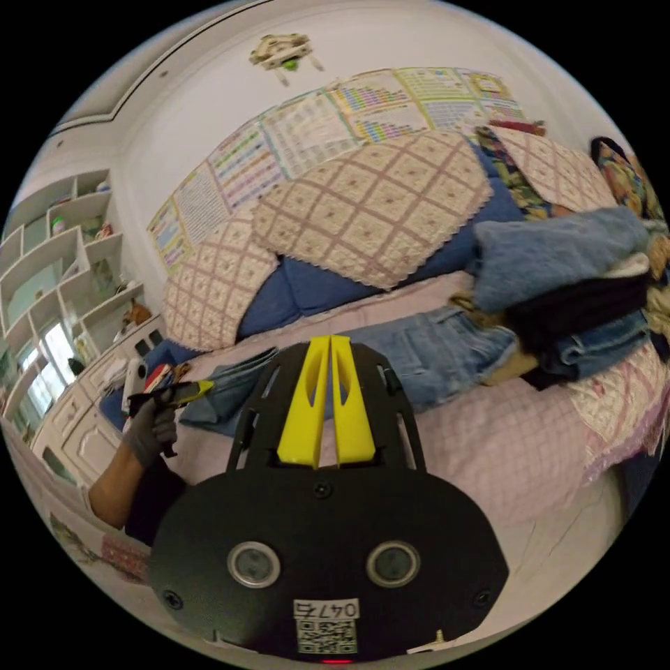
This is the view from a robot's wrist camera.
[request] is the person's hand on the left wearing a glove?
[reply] Yes, a dark grey one
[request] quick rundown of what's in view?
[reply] A sofa with covers over it, jeans and other folded clothes, posters on the wall, white shelves, a gloved hand and black-and-yellow grippers.
[request] what is distance of the sofa seat @ x=489, y=447 to the camera
(Unit: centimeters) No need to be exact.
[reply] Close to 19 centimeters.
[request] Estimate, in the real 3D scene, the distance from the sofa seat @ x=489, y=447 to the cushions @ x=370, y=210. (Unit: centimeters) No need to be exact.
[reply] approx 77 centimeters
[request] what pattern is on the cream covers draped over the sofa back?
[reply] Diamond lattice with small motifs
